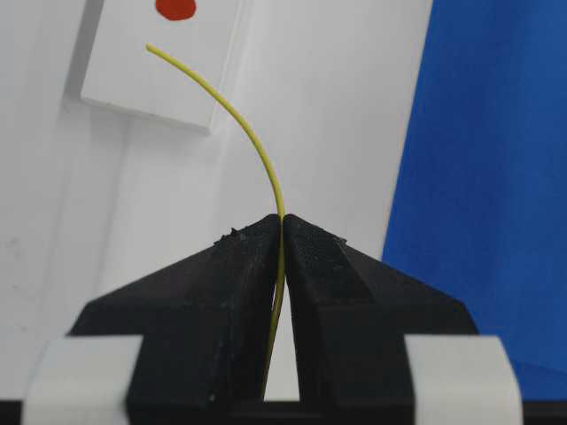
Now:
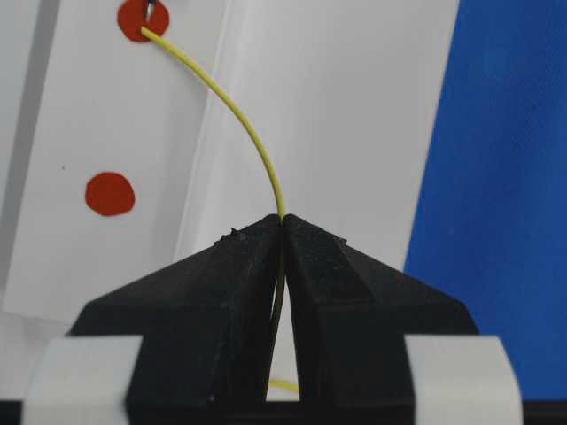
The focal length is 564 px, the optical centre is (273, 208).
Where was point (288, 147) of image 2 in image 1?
out of view
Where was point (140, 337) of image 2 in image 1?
on the gripper
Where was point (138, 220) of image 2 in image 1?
[197, 25]
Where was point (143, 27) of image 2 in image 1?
out of view
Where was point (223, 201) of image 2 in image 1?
[263, 33]
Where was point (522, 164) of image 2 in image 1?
[508, 21]
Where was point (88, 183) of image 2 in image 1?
out of view
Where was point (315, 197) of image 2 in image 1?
[339, 34]
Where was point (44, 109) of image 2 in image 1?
out of view
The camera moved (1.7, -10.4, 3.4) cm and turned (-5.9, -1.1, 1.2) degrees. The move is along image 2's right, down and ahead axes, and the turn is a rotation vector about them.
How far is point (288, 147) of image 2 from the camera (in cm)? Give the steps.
Match in image 1: out of view, so can't triangulate
Estimated depth ≈ 21.6 cm
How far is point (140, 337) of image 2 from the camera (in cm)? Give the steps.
Match in image 1: it moves with the camera, so can't triangulate
Estimated depth ≈ 7.0 cm
